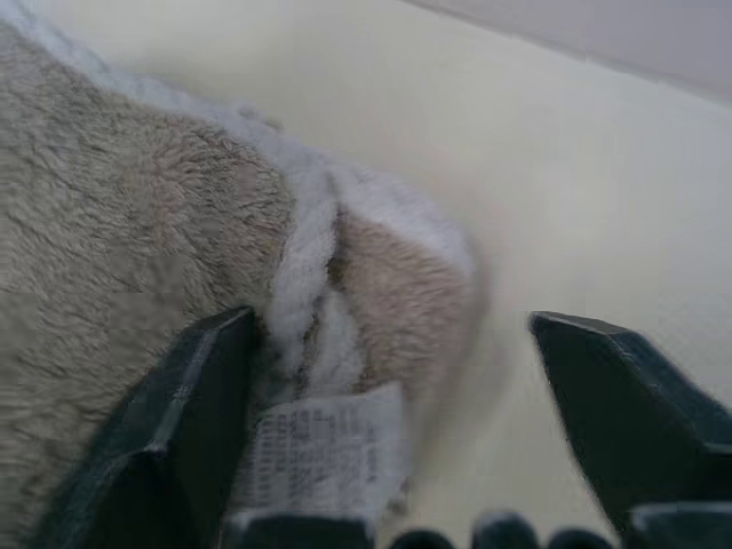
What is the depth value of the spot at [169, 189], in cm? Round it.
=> About 10 centimeters
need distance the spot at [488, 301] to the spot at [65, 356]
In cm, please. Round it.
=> About 10 centimeters
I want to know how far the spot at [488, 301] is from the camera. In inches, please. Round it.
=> About 5 inches
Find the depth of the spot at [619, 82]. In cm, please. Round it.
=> About 16 centimeters
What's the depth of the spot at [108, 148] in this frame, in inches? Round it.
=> About 4 inches
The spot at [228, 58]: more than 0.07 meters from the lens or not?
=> Yep
